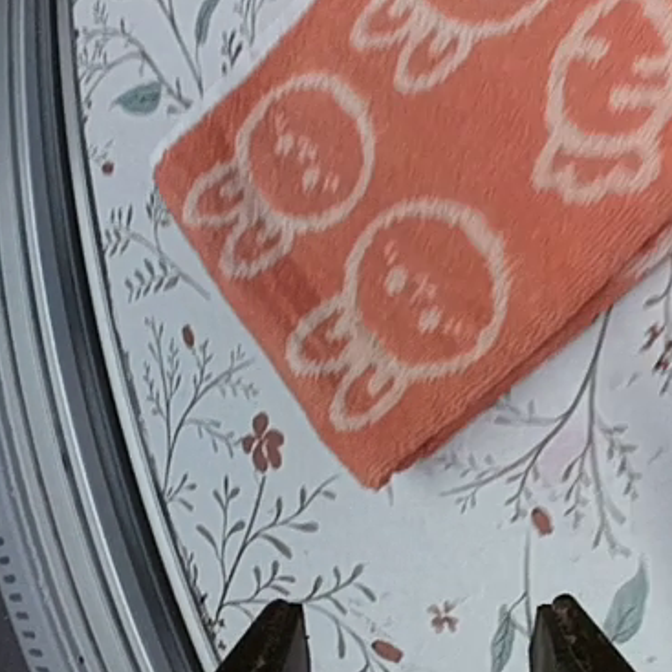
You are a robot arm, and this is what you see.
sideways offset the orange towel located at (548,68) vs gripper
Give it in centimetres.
right 3.4cm
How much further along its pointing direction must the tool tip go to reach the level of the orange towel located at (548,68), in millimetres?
~99mm
